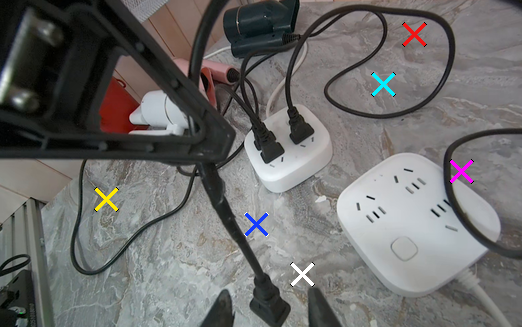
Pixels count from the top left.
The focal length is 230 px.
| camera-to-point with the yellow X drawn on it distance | 41.9 cm. |
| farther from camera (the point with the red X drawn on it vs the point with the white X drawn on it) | The point with the red X drawn on it. |
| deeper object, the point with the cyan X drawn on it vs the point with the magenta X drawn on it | The point with the cyan X drawn on it. |
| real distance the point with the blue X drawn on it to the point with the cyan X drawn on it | 24.4 cm. |
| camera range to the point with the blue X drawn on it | 26.7 cm. |
